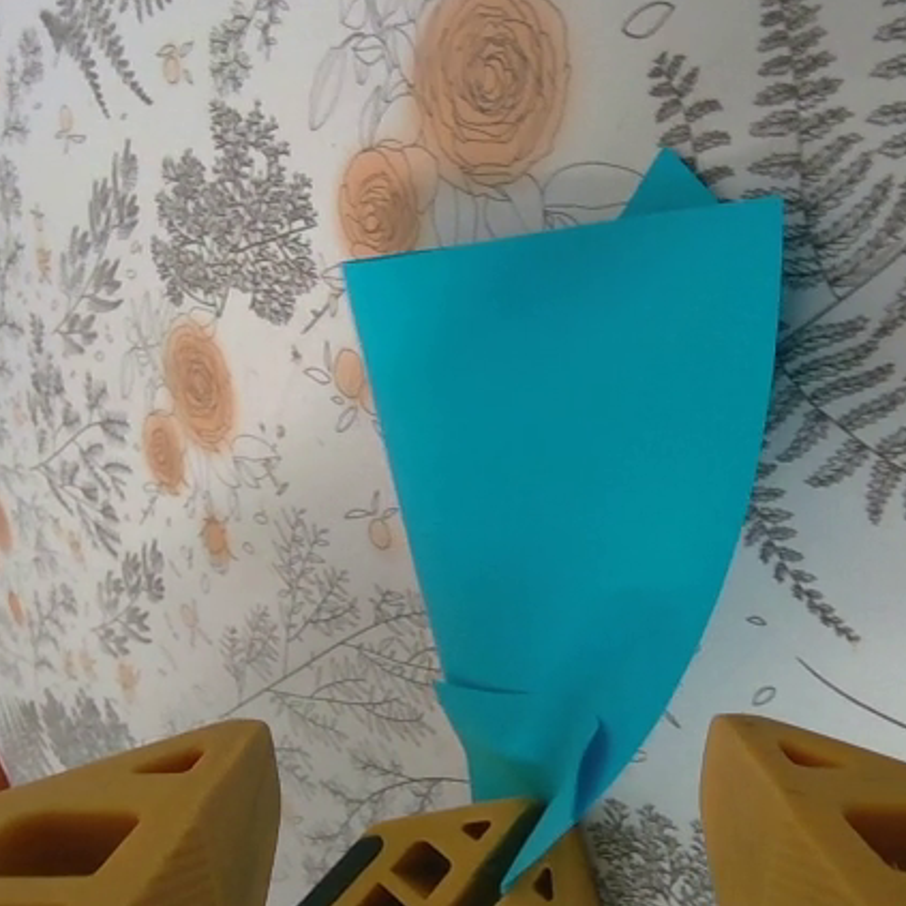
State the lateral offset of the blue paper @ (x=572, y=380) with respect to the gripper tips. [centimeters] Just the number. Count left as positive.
-1.5
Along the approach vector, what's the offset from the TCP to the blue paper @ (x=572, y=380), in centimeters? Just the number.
7.6
